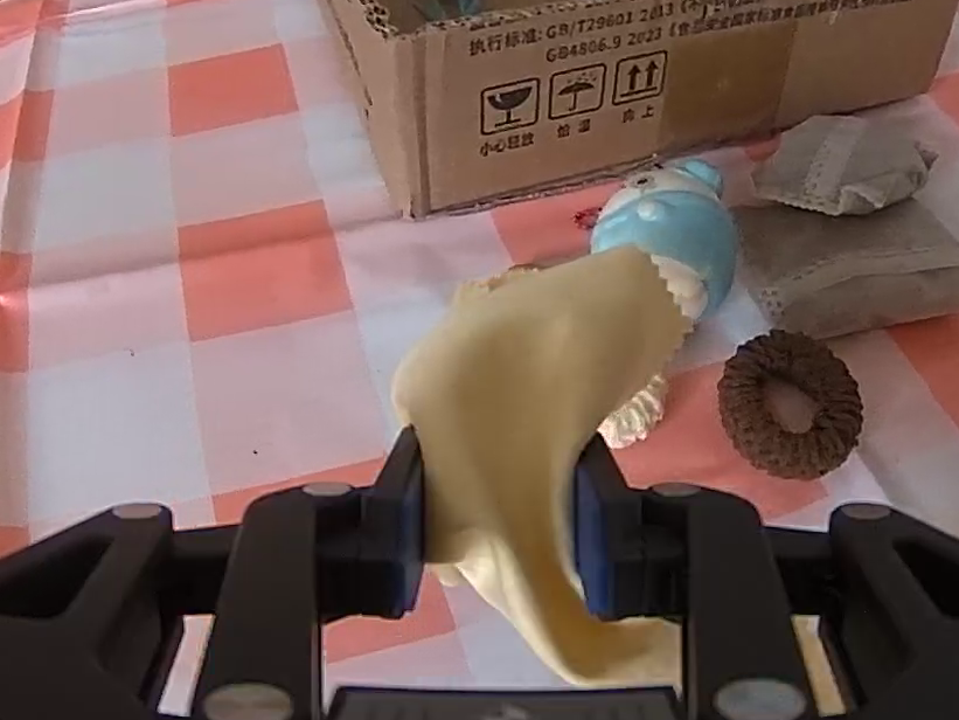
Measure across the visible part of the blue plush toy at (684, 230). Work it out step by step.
Real size ≈ 4.0 cm
Opposite edges: (622, 187), (735, 266)
Size in pixels = √((735 − 622)² + (266 − 187)²) = 138 px
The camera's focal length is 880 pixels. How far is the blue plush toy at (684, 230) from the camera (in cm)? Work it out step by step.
Distance = focal length × real size ÷ size in pixels = 880 × 4.0 ÷ 138 = 25.5 cm
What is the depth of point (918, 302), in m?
0.26
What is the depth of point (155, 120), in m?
0.34
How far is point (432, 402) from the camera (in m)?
0.13
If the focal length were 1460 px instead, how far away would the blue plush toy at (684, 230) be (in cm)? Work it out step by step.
Distance = focal length × real size ÷ size in pixels = 1460 × 4.0 ÷ 138 = 42.3 cm
